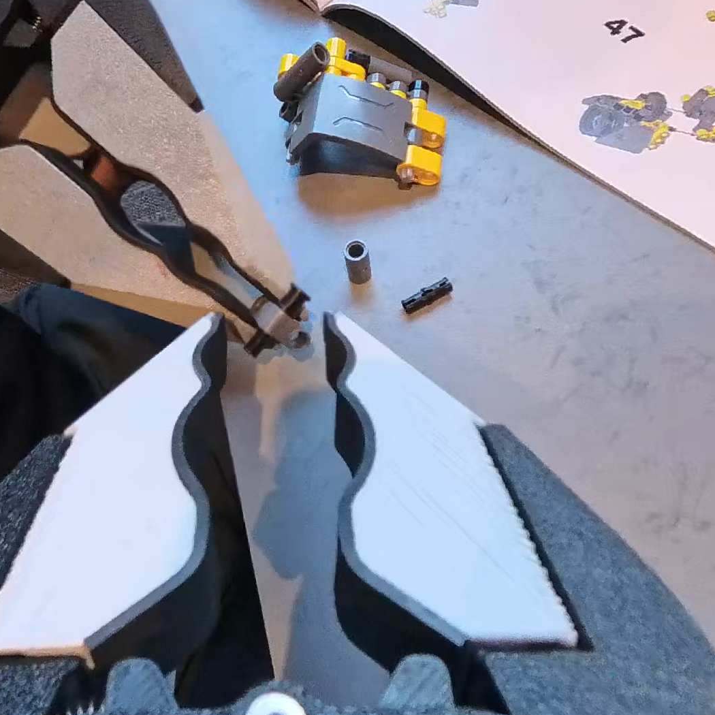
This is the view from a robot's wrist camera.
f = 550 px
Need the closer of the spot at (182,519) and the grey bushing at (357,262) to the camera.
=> the spot at (182,519)
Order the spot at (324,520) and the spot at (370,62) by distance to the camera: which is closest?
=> the spot at (324,520)
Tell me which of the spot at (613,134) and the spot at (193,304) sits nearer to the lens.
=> the spot at (193,304)
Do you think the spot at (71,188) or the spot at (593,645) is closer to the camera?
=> the spot at (593,645)
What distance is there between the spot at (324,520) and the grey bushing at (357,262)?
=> approx. 8.0 cm
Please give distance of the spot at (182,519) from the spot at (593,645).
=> approx. 5.3 cm
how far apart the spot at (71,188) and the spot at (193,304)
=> approx. 4.6 cm
